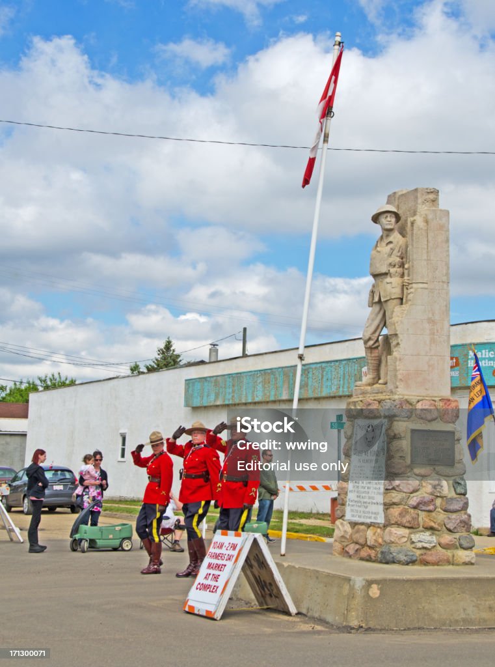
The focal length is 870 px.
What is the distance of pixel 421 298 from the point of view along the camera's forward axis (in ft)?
35.1

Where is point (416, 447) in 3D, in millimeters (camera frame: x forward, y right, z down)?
(10203, 1987, 1341)

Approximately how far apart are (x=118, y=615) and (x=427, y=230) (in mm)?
5849

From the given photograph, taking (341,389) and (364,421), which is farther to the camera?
(341,389)

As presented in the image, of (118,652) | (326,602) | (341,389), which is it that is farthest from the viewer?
(341,389)

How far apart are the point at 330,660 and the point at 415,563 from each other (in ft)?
10.6

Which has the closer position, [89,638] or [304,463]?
[89,638]

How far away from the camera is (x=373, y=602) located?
26.6ft

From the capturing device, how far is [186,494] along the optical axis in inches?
438

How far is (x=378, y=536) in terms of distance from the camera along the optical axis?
9969 millimetres

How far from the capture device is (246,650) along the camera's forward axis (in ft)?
23.2

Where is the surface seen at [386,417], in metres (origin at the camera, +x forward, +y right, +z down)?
(10.37, 1.65, 1.01)

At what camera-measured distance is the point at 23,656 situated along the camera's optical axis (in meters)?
6.71

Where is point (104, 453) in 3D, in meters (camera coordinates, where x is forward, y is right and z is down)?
(38.25, -6.30, 5.26)

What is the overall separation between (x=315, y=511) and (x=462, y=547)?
1671 cm

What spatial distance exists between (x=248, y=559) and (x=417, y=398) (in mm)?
2963

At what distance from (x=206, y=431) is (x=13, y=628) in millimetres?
4234

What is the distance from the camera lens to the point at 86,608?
357 inches

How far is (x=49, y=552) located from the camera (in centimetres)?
1536

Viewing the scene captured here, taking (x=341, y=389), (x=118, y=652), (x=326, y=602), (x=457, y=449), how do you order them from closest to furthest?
(x=118, y=652) < (x=326, y=602) < (x=457, y=449) < (x=341, y=389)

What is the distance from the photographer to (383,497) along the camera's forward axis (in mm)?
10055

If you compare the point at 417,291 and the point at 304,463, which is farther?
the point at 304,463

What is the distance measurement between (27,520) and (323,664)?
19.0m
